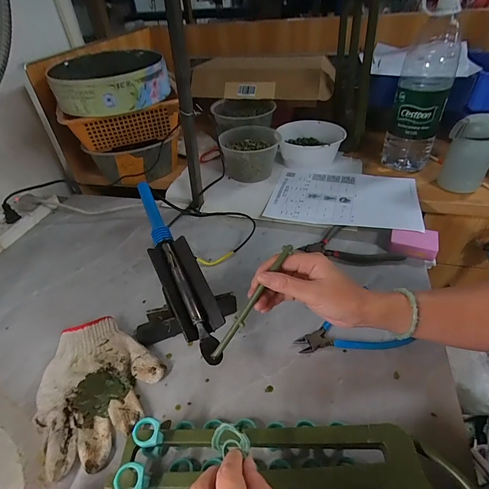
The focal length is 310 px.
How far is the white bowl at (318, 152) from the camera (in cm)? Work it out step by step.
Edge pixels: (277, 132), (346, 132)
True span ~ 17.5 cm
Span in the image = 346 - 277 = 69 px
Depth = focal length * true span / span in the image = 310 * 17.5 / 69 = 78.6 cm
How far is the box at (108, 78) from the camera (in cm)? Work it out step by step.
Edge pixels: (51, 91), (168, 72)
True span ~ 27.9 cm
Span in the image = sqrt((168 - 51)**2 + (91 - 72)**2) = 119 px
Depth = focal length * true span / span in the image = 310 * 27.9 / 119 = 72.7 cm
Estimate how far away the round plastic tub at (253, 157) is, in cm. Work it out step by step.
Edge pixels: (218, 139), (281, 139)
True span ~ 15.5 cm
Span in the image = 281 - 218 = 63 px
Depth = focal length * true span / span in the image = 310 * 15.5 / 63 = 76.3 cm
